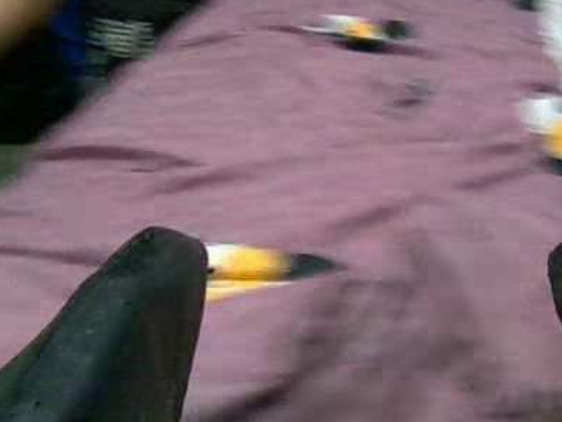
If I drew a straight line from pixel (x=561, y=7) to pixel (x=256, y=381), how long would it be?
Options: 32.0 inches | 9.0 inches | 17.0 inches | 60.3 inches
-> 32.0 inches
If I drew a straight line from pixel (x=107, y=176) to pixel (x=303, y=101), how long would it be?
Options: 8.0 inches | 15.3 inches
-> 8.0 inches
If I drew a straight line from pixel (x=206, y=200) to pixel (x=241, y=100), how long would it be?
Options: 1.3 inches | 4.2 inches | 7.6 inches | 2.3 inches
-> 7.6 inches
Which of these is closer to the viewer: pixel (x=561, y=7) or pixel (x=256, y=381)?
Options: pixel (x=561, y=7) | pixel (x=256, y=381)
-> pixel (x=256, y=381)
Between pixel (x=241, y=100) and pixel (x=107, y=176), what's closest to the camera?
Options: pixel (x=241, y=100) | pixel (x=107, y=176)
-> pixel (x=107, y=176)
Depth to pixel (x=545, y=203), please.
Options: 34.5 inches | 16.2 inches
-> 16.2 inches
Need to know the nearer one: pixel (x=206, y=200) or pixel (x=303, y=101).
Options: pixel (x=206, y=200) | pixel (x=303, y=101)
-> pixel (x=206, y=200)
